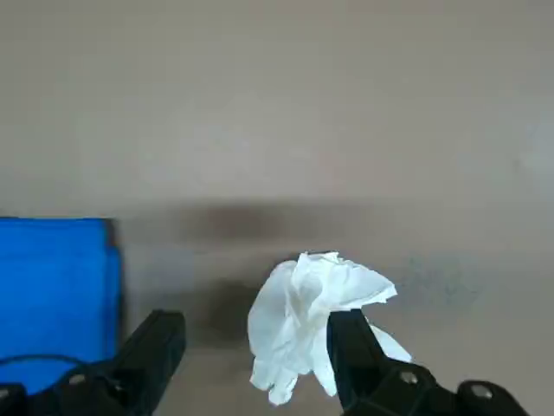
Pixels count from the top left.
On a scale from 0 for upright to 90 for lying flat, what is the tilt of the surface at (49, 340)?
89 degrees
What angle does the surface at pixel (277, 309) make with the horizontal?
43 degrees
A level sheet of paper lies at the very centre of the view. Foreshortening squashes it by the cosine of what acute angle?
7 degrees
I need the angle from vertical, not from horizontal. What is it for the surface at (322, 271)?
43 degrees
